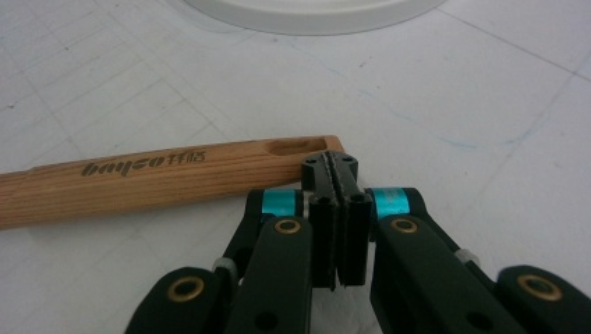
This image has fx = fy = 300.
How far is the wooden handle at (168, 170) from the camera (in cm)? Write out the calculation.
Actual size ~ 1.9 cm
Edge pixels: (166, 151), (173, 204)
Size in pixels = sqrt((173 - 166)**2 + (204 - 151)**2) = 53 px
Depth = focal length * actual size / size in pixels = 300 * 1.9 / 53 = 10.8 cm
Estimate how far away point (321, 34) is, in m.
0.155
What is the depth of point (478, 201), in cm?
11.0
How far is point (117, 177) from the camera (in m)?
0.102
